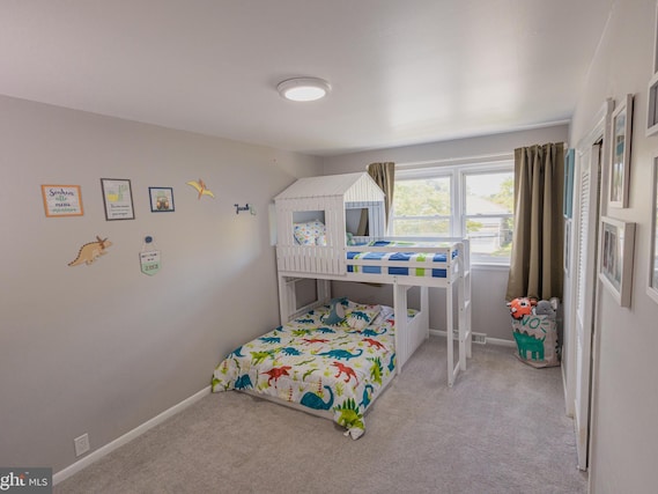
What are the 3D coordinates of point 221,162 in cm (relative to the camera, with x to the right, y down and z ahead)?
(-100, -79, 331)

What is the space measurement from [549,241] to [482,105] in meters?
1.62

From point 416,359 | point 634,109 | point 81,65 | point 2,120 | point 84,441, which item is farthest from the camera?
point 416,359

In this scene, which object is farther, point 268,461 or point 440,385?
point 440,385

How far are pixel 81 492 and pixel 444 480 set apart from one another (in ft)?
7.11

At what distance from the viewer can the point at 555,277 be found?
3374mm

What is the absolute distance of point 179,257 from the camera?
2.96 m

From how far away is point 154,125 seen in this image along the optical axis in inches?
108

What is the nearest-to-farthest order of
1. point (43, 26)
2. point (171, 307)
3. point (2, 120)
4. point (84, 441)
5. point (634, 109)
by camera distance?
point (634, 109), point (43, 26), point (2, 120), point (84, 441), point (171, 307)

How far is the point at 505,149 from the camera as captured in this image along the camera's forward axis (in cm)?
357

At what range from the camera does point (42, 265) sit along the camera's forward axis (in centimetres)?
217

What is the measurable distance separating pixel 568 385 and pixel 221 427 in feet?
8.67

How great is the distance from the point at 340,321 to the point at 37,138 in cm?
293

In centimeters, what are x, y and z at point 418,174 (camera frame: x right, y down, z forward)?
(108, -87, 416)

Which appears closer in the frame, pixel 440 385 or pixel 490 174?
pixel 440 385

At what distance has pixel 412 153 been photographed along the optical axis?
407cm

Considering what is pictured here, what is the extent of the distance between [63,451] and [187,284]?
1.32 m

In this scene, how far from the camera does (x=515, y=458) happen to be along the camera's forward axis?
2.15 m

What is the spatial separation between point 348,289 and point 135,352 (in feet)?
8.88

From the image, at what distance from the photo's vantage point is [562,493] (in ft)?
6.13

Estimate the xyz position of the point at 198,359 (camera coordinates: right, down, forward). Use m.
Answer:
(-1.15, 0.99, 3.13)

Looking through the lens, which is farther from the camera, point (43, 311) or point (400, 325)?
point (400, 325)

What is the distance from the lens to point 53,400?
7.33 ft
